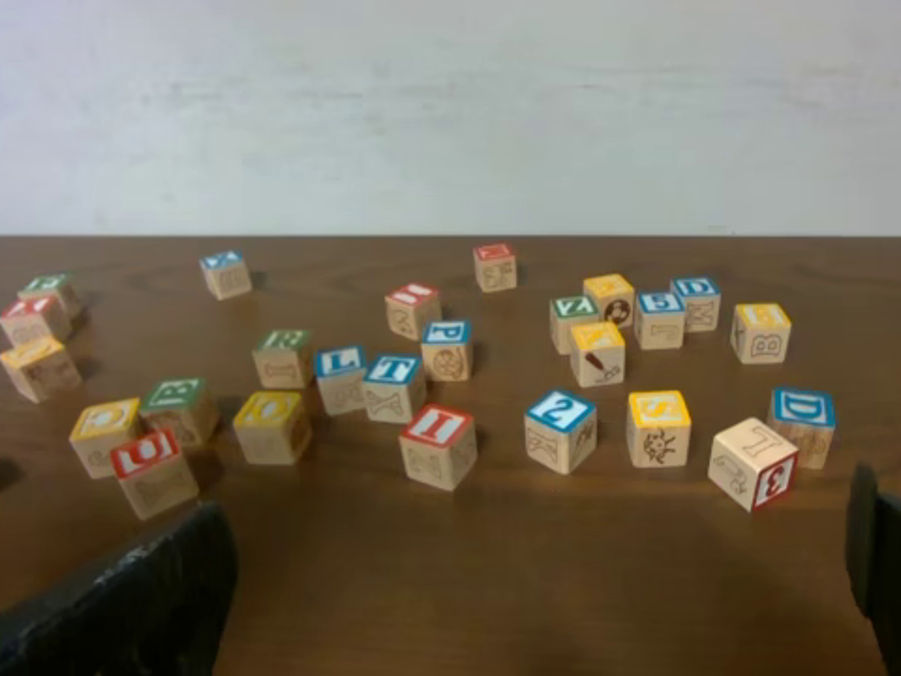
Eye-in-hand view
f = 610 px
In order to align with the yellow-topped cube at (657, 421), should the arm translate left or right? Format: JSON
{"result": "right"}

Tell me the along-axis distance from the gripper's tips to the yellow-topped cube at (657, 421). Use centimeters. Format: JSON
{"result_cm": 20.3}

